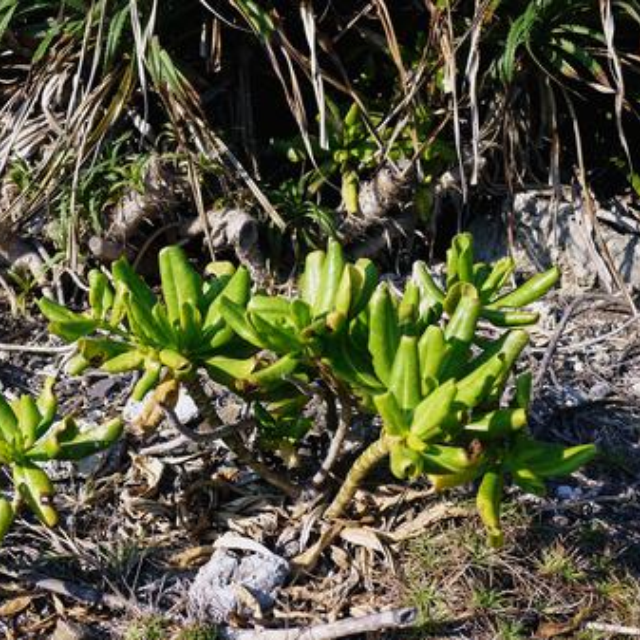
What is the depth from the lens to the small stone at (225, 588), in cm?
217.2
